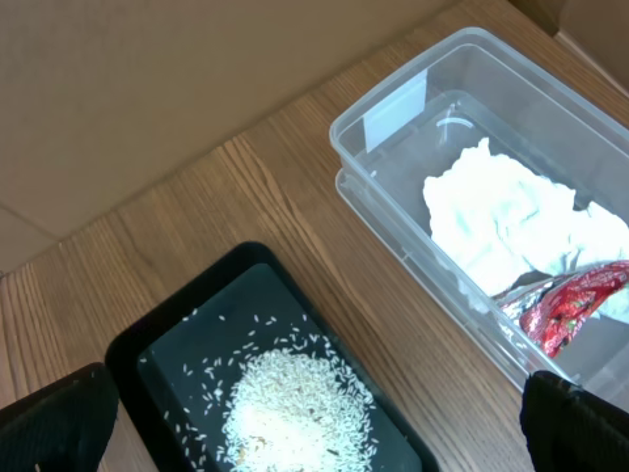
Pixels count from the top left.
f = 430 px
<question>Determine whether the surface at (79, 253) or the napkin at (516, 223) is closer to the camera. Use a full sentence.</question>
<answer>Of the surface at (79, 253) and the napkin at (516, 223), the lower depth value goes to the napkin at (516, 223).</answer>
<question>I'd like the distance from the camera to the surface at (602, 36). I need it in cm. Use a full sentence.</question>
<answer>The surface at (602, 36) is at a depth of 47.9 centimeters.</answer>
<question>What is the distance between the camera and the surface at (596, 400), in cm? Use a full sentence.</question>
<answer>The camera is separated from the surface at (596, 400) by 7.5 centimeters.</answer>
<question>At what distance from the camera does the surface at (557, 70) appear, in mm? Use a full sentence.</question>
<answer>The distance from the camera to the surface at (557, 70) is 497 millimeters.</answer>
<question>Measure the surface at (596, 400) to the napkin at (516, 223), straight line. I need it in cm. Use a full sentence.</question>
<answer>The distance separating the surface at (596, 400) and the napkin at (516, 223) is roughly 36.5 centimeters.</answer>
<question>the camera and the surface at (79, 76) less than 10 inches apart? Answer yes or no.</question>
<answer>No.</answer>
